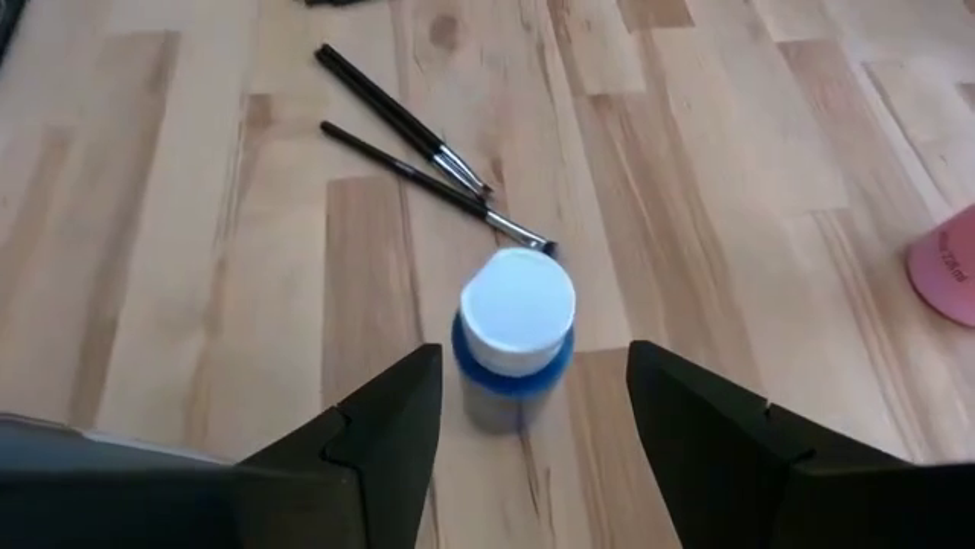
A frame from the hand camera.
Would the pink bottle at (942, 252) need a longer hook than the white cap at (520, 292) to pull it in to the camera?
yes
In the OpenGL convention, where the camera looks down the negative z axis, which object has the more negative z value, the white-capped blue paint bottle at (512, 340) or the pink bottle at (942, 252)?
the pink bottle
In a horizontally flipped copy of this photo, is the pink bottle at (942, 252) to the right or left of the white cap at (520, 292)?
left
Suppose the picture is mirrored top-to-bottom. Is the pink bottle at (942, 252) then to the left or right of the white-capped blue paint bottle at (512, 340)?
right
